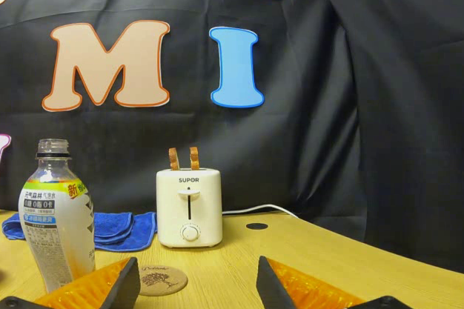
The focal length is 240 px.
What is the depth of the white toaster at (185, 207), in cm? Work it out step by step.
Real size ≈ 12.3 cm
Edges: (156, 208), (221, 207)
Size in pixels = √((221 − 156)² + (208 − 207)²) = 65 px
Distance = focal length × real size ÷ size in pixels = 240 × 12.3 ÷ 65 = 45.4 cm
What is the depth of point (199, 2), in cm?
64.2
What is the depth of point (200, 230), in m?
0.428
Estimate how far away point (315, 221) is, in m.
0.731
